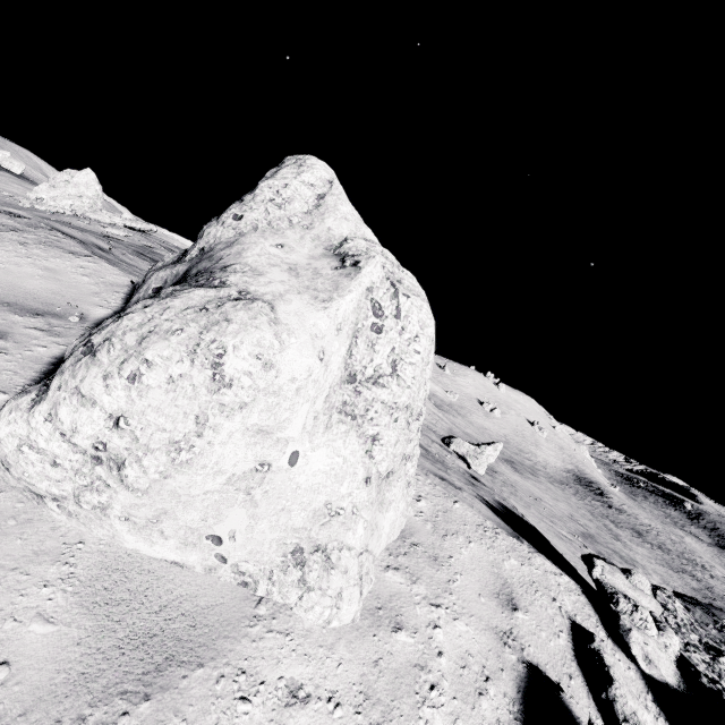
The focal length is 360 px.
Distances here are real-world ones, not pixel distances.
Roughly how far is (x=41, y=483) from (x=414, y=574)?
2432 mm

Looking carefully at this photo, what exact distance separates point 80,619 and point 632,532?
298 ft

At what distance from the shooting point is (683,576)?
54969mm

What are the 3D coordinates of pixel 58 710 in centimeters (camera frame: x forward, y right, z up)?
(132, -111, -127)

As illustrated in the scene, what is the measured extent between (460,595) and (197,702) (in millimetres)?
2001

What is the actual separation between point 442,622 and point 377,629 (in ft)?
1.88

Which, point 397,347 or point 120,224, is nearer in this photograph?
point 397,347

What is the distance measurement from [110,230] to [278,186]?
11.9 meters

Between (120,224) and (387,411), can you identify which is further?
(120,224)

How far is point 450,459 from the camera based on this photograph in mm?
8219

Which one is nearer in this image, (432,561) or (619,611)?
(432,561)

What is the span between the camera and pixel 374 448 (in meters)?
2.33

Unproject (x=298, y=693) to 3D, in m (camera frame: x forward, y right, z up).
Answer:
(1.75, -0.31, -1.60)

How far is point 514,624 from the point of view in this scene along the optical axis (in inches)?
112

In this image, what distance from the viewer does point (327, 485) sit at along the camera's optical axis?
2.15 metres

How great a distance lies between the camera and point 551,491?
57.4m

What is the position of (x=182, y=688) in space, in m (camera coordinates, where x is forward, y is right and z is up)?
(1.54, -0.76, -1.39)

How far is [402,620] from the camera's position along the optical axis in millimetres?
2377

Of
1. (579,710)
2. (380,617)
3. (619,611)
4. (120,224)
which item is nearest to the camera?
(380,617)

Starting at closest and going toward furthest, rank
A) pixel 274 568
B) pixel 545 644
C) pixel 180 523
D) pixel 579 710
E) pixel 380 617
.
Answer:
pixel 180 523 → pixel 274 568 → pixel 380 617 → pixel 579 710 → pixel 545 644

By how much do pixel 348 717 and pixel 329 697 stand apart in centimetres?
13

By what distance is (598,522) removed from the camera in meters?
59.0

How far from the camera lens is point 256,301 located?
1.78 metres
